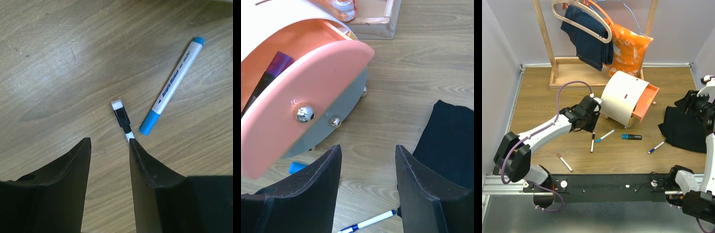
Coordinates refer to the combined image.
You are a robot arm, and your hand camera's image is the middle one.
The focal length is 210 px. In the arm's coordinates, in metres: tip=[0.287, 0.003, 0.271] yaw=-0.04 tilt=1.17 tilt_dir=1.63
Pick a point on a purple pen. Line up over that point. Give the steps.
Purple pen: at (280, 62)
Where the gripper would land: (405, 171)
Offset right in the picture ≈ -0.133 m
Offset up in the picture ≈ 0.128 m
Picture right, in the arm's axes = (cos(yaw), sin(yaw)) = (cos(-0.04), sin(-0.04)) = (0.999, -0.040)
Picture up, in the arm's axes = (-sin(yaw), cos(yaw)) = (0.040, 0.999)
Move = offset right * picture right + offset up * picture up = -0.133 * (0.999, -0.040) + 0.128 * (0.040, 0.999) = (-0.128, 0.133) m
Goal = tip + move = (0.287, 0.003) + (-0.128, 0.133) = (0.159, 0.136) m
Distance to move = sqrt((-0.128)^2 + 0.133^2) = 0.185 m
Lined up already (within 0.02 m)? 0.185 >= 0.02, so no
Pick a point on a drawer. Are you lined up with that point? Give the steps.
Drawer: at (293, 107)
Where the gripper would land: (405, 171)
Offset right in the picture ≈ -0.092 m
Offset up in the picture ≈ 0.055 m
Picture right, in the arm's axes = (cos(yaw), sin(yaw)) = (cos(-0.04), sin(-0.04)) = (0.999, -0.040)
Picture up, in the arm's axes = (-sin(yaw), cos(yaw)) = (0.040, 0.999)
Move = offset right * picture right + offset up * picture up = -0.092 * (0.999, -0.040) + 0.055 * (0.040, 0.999) = (-0.090, 0.059) m
Goal = tip + move = (0.287, 0.003) + (-0.090, 0.059) = (0.197, 0.062) m
Distance to move = sqrt((-0.090)^2 + 0.059^2) = 0.108 m
Lined up (within 0.02 m)? 0.108 >= 0.02, so no
